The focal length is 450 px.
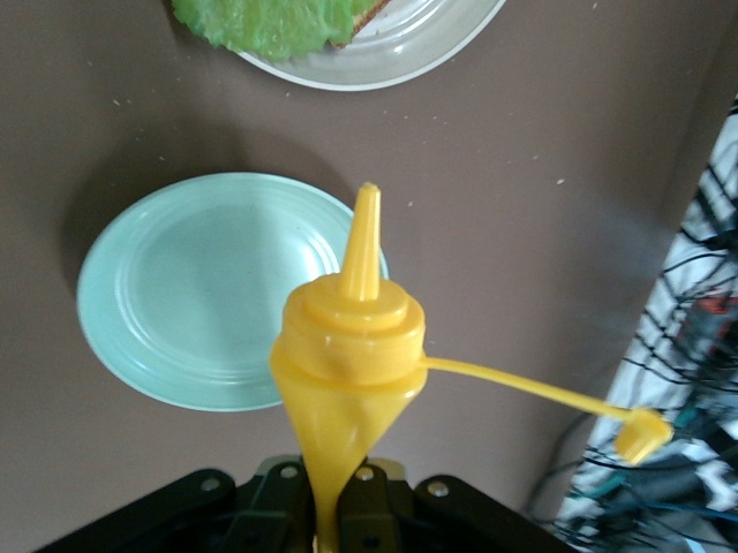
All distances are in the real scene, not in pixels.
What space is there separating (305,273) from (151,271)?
0.330 ft

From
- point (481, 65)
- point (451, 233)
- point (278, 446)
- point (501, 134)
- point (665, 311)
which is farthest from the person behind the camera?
point (665, 311)

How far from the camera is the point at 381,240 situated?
33.5 centimetres

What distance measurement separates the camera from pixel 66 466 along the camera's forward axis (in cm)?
36.9

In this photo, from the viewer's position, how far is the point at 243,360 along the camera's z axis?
35.1 cm

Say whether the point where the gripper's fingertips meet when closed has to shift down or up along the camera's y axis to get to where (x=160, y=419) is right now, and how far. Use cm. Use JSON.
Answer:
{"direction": "down", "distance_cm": 5.9}

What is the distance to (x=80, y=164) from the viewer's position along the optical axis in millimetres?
243

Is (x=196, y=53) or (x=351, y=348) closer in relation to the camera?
(x=351, y=348)

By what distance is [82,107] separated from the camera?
0.229 metres

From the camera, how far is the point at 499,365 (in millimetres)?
474

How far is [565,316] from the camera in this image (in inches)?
18.05

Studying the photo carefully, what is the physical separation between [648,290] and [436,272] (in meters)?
0.268

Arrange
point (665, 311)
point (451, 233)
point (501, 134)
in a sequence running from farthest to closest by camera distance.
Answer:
1. point (665, 311)
2. point (451, 233)
3. point (501, 134)

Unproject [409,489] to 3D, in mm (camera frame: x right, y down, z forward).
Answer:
(10, 55, 116)

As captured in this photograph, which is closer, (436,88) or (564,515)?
(436,88)

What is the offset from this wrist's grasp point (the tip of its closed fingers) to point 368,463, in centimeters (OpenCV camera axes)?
(1.0, -0.8, -4.0)

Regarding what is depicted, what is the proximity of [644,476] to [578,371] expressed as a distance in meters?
0.384

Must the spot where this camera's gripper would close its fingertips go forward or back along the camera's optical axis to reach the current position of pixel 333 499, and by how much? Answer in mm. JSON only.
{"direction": "back", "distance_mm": 51}

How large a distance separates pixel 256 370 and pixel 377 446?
20.0 centimetres

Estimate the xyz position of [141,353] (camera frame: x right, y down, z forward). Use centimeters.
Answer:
(-16.1, 5.2, 31.0)

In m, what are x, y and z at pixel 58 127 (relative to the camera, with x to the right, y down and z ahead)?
(-0.164, -0.079, 0.231)

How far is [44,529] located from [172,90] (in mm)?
417

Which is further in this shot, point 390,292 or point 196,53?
point 196,53

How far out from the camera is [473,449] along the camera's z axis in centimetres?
56.0

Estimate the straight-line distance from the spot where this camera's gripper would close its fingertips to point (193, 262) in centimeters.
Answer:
17.9

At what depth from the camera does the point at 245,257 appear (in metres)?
0.301

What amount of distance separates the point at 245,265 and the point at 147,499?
0.691ft
